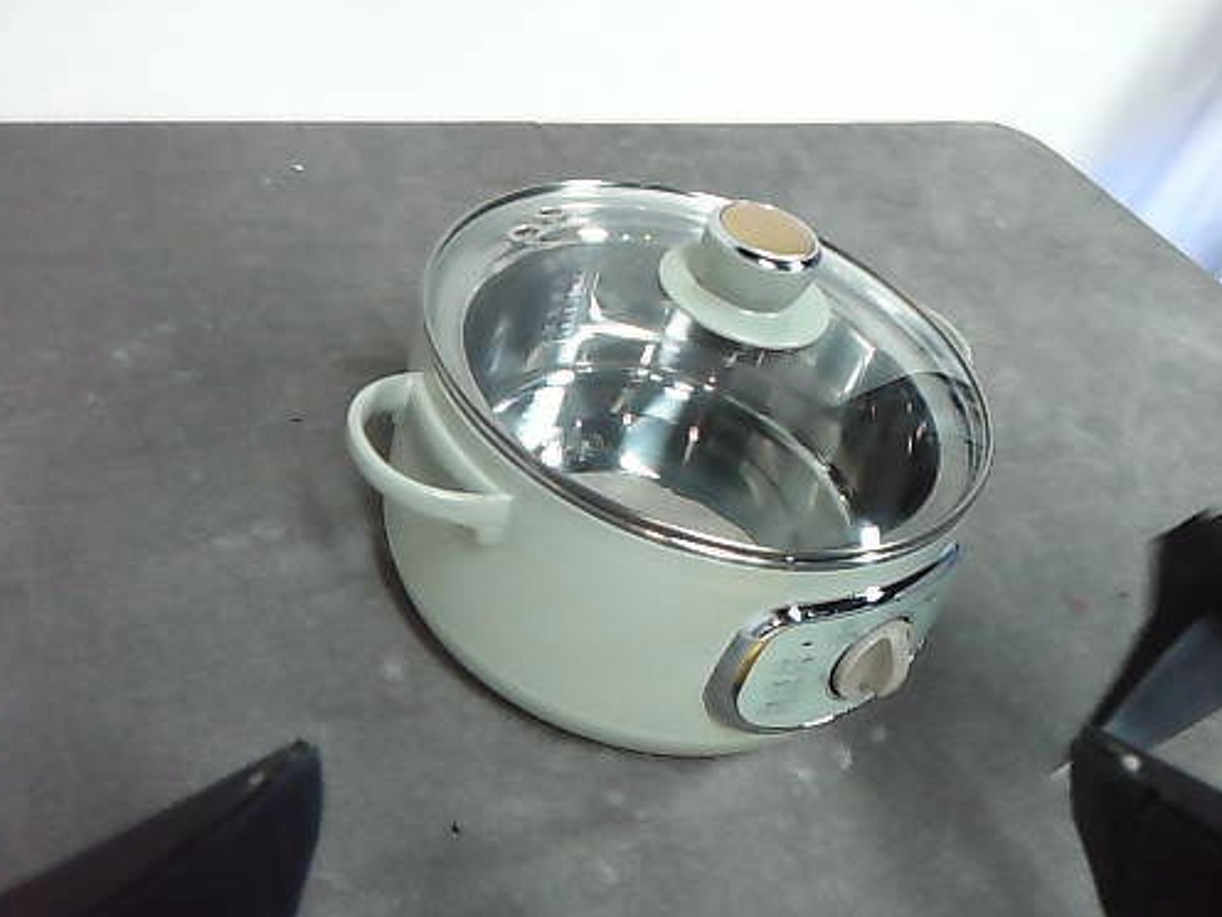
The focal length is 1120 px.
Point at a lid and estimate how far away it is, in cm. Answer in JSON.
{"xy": [814, 422], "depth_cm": 55.5}
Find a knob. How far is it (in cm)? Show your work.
Location: (873, 666)
Edges: (836, 691), (912, 640)
Apparent size = √((912 − 836)² + (691 − 640)²) = 92 px
Physical size ≈ 3.5 cm
Distance = focal length × physical size ÷ apparent size = 1120 × 3.5 ÷ 92 = 42.6 cm
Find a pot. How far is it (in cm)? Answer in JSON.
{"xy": [683, 472], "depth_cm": 57.8}
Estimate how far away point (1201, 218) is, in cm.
152.0
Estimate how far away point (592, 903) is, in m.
0.42
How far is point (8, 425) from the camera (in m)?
0.50
